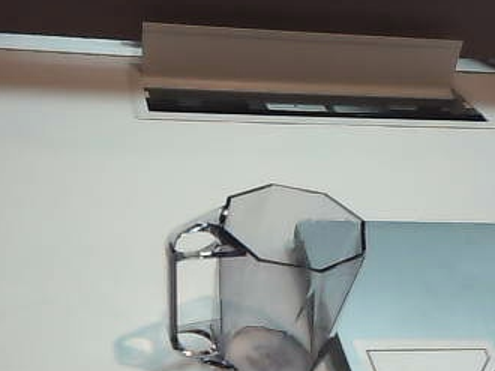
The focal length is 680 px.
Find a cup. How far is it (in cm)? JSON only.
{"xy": [285, 245], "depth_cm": 39.6}
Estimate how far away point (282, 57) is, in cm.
75.2
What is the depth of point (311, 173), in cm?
61.2
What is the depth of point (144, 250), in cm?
49.5
